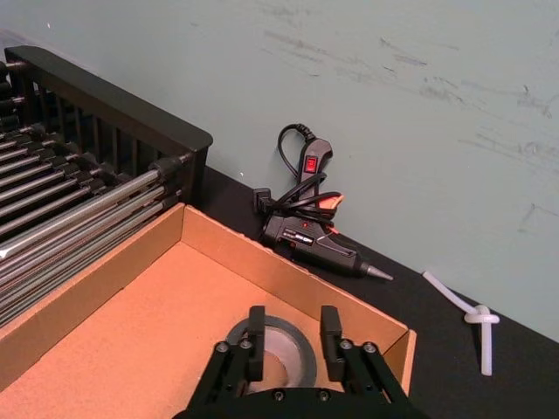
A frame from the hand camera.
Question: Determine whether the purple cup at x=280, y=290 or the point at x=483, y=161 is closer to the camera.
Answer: Not in the image.

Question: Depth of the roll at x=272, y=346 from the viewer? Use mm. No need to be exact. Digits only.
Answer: 227

